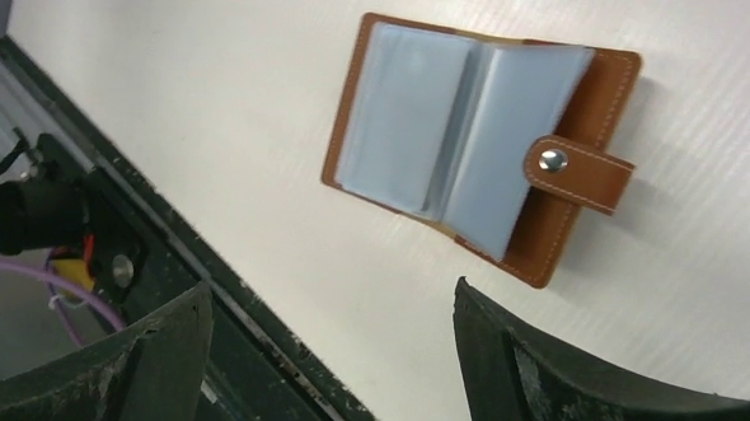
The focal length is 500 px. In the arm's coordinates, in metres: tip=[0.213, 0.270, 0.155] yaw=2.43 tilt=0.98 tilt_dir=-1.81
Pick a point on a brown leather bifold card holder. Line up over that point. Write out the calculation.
Brown leather bifold card holder: at (470, 134)
Going straight down, the gripper lands at: (488, 258)
Offset right in the picture ≈ -0.004 m
Offset up in the picture ≈ 0.065 m
Picture right, in the arm's axes = (cos(yaw), sin(yaw)) = (cos(2.43), sin(2.43)) = (-0.757, 0.653)
Picture up, in the arm's axes = (-sin(yaw), cos(yaw)) = (-0.653, -0.757)
Move = offset right * picture right + offset up * picture up = -0.004 * (-0.757, 0.653) + 0.065 * (-0.653, -0.757) = (-0.039, -0.052) m
Target = tip + move = (0.213, 0.270) + (-0.039, -0.052) = (0.174, 0.218) m
Distance to move = sqrt((-0.039)^2 + (-0.052)^2) = 0.065 m
Lined up to begin with (within 0.02 m)? 0.065 >= 0.02, so no
